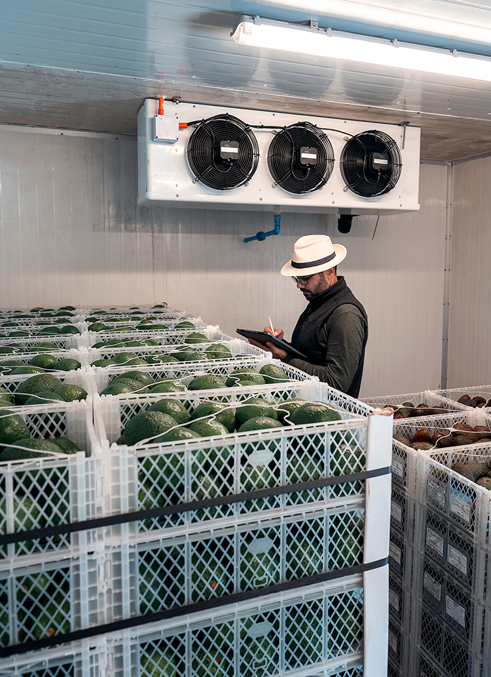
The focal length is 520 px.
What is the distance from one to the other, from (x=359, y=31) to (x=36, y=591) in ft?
8.56

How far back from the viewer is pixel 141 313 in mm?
3426

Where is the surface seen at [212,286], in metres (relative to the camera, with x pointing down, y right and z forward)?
(-0.45, -0.29, 4.56)

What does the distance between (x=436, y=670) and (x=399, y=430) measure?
104 cm

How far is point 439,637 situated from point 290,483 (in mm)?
1375

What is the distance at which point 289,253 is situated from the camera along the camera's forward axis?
187 inches

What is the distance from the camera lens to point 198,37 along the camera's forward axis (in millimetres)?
2529

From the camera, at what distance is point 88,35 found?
2.52 m

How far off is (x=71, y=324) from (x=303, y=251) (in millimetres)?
1282

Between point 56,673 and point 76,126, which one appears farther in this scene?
point 76,126

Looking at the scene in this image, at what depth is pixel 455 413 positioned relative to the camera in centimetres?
278

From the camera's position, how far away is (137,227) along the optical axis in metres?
4.30

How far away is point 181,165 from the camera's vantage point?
3422 millimetres

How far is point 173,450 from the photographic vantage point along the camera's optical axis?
109 centimetres

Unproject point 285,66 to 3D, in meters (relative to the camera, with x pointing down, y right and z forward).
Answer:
(-1.50, 0.22, 2.88)

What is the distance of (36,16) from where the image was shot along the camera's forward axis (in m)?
2.30

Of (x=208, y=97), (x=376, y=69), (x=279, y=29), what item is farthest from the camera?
(x=208, y=97)

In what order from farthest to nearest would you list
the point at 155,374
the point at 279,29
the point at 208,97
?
the point at 208,97, the point at 279,29, the point at 155,374

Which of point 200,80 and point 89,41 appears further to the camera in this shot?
point 200,80

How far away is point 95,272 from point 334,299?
227cm

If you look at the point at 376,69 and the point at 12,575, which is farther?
the point at 376,69

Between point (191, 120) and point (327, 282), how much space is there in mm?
1519

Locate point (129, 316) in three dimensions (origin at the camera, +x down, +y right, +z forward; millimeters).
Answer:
(-131, -699, 3152)
